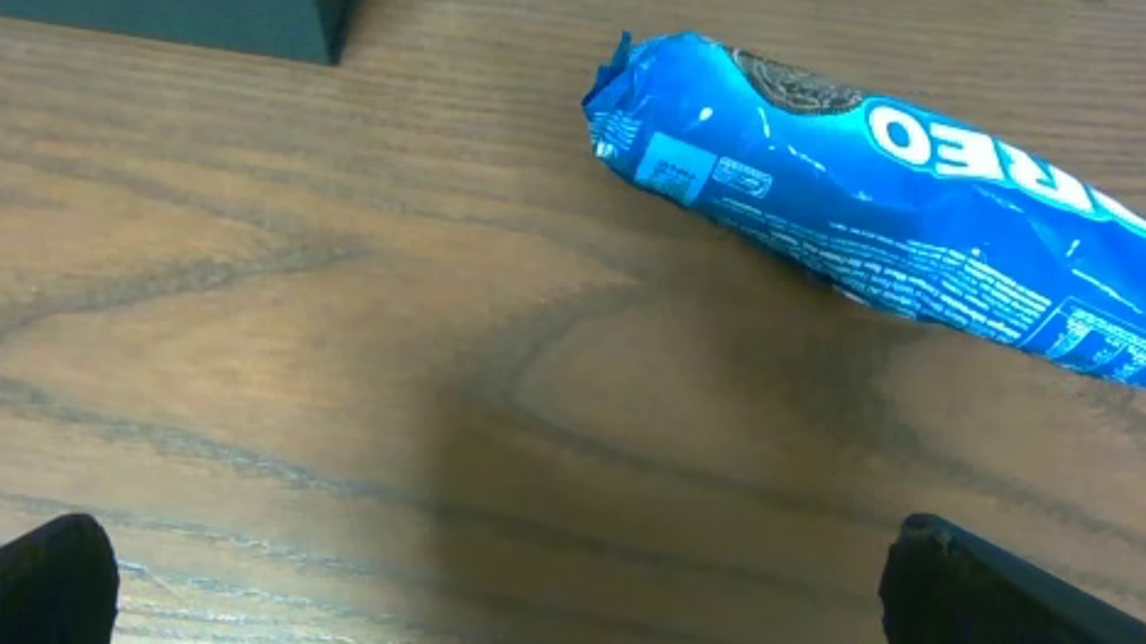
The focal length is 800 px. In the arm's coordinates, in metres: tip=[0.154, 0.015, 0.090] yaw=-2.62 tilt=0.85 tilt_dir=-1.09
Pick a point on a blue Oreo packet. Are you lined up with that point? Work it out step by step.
Blue Oreo packet: pixel (934, 219)
Where the gripper would land if lowered straight down: (478, 609)
Gap right in the picture ~ 0.108 m
Gap up in the picture ~ 0.086 m
Picture right, in the arm's axes = (cos(yaw), sin(yaw)) = (cos(-2.62), sin(-2.62)) = (-0.867, -0.498)
Picture up, in the arm's axes = (-sin(yaw), cos(yaw)) = (0.498, -0.867)
Move = gap right * picture right + gap up * picture up = 0.108 * (-0.867, -0.498) + 0.086 * (0.498, -0.867) = (-0.051, -0.128) m
Target = tip + move = (0.154, 0.015) + (-0.051, -0.128) = (0.103, -0.113) m
Length of the move = sqrt((-0.051)**2 + (-0.128)**2) = 0.138 m
Lined up (within 0.02 m)? 0.138 >= 0.02, so no
